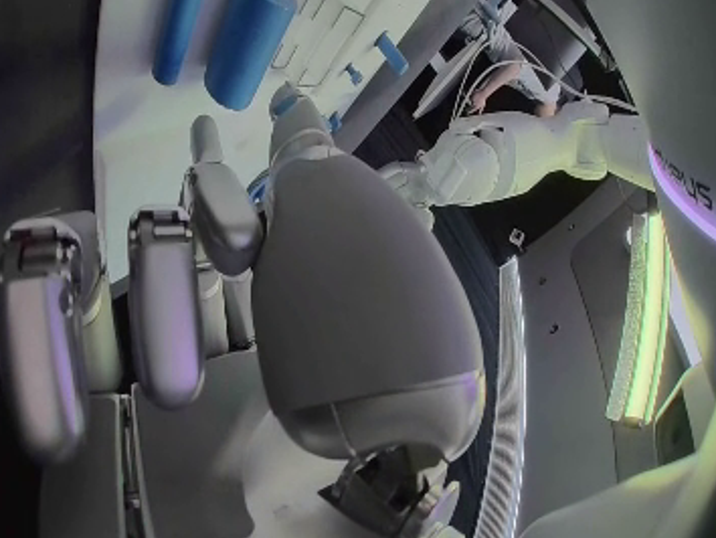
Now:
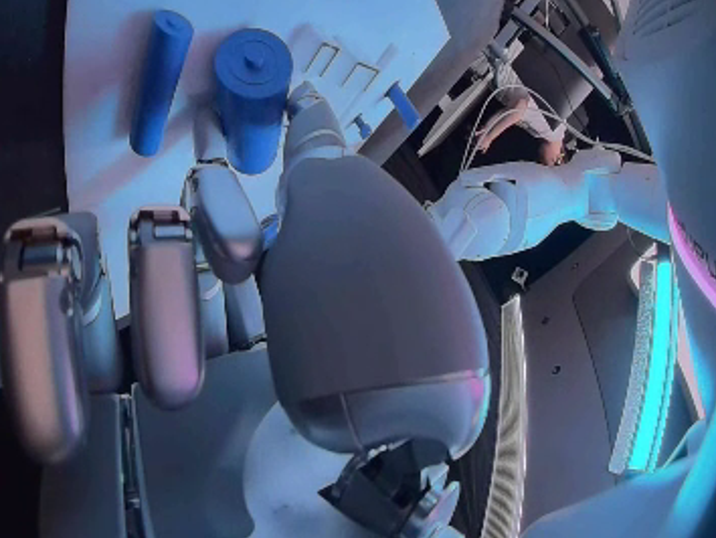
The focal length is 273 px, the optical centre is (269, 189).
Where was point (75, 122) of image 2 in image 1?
[108, 55]
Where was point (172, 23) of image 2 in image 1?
out of view
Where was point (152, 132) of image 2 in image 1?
[173, 63]
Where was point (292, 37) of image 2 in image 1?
out of view
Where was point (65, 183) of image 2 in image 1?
[92, 118]
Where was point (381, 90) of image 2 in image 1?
[370, 37]
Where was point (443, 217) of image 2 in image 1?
[435, 162]
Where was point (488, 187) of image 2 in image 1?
[477, 134]
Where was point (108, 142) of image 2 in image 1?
[134, 73]
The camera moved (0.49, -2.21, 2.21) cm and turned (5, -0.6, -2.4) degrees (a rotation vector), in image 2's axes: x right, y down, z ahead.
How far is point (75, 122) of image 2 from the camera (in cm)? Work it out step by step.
In image 1: (108, 55)
Lens distortion: too large to triangulate
Depth ≈ 9.1 cm
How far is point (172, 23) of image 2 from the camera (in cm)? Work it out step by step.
In image 1: out of view, so can't triangulate
Depth ≈ 8.0 cm
